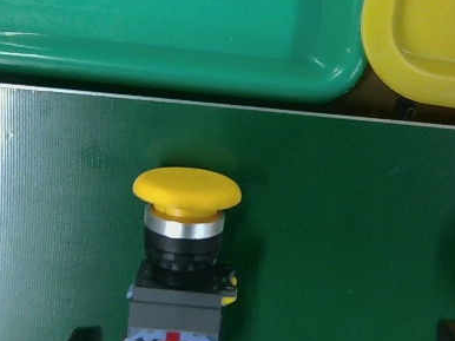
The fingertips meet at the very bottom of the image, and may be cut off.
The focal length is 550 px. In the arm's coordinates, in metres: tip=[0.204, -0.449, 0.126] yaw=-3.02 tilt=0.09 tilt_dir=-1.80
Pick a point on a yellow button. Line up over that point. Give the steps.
Yellow button: at (188, 194)
Where the gripper would land: (251, 277)
Offset right in the image ≈ -0.024 m
Offset up in the image ≈ 0.037 m
Image right, in the arm's axes = (cos(yaw), sin(yaw)) = (cos(-3.02), sin(-3.02)) = (-0.993, -0.121)
Image up, in the arm's axes = (-sin(yaw), cos(yaw)) = (0.121, -0.993)
Move = offset right × image right + offset up × image up = -0.024 × (-0.993, -0.121) + 0.037 × (0.121, -0.993) = (0.028, -0.034) m
Target = tip + move = (0.204, -0.449) + (0.028, -0.034) = (0.232, -0.483) m
Length of the move = √(0.028² + (-0.034)²) = 0.044 m
Lined up to begin with (within 0.02 m)? 0.044 ≥ 0.02, so no
